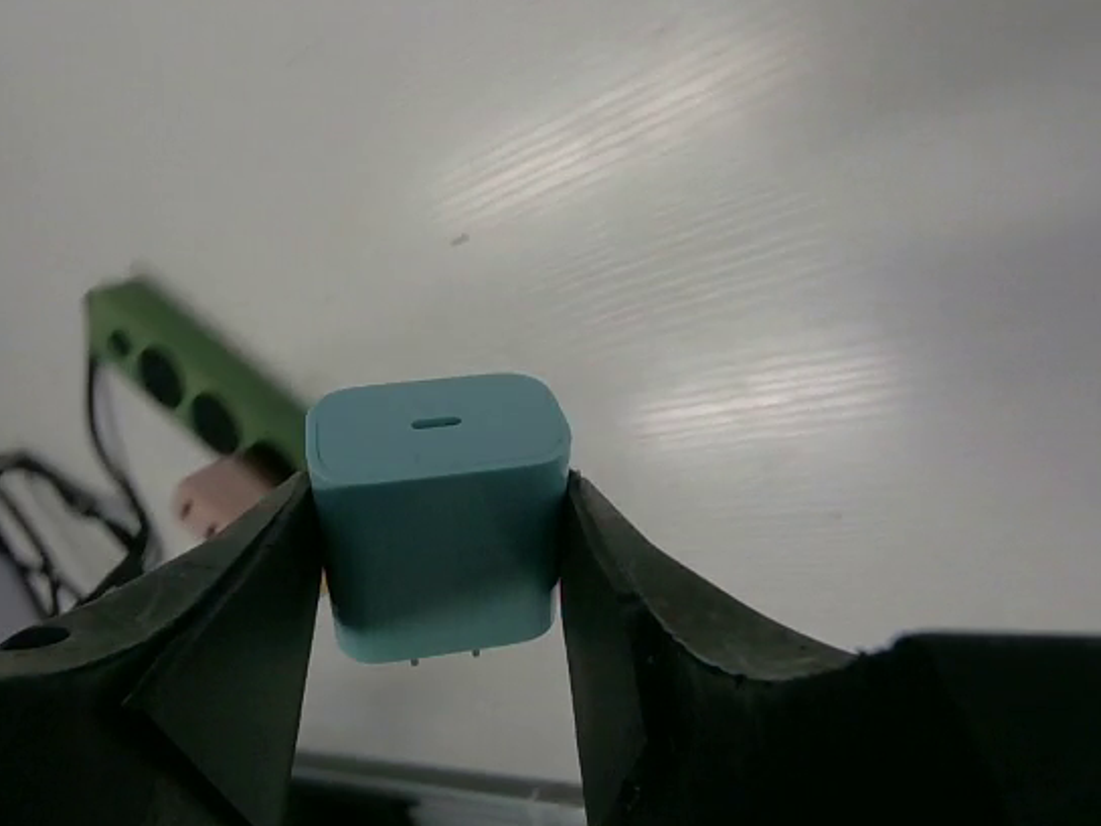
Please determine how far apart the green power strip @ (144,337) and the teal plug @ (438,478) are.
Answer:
Straight line: 14.3 inches.
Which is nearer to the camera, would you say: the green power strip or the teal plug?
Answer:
It looks like the teal plug is nearer.
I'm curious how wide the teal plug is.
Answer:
Something like 1.5 inches.
